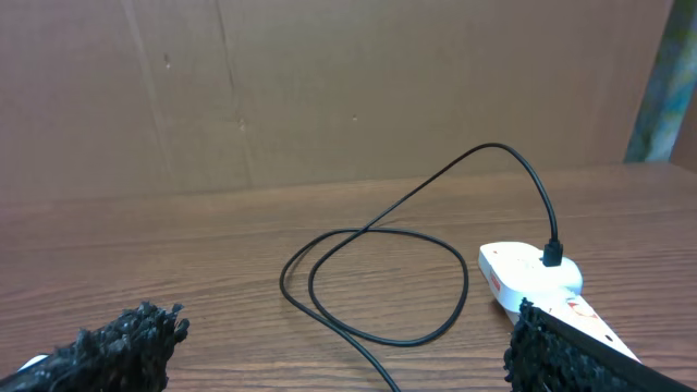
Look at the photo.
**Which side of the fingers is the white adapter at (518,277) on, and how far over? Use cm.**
14.5 centimeters right

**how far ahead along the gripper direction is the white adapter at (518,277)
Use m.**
Roughly 0.170 meters

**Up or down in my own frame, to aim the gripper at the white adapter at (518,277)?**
Down

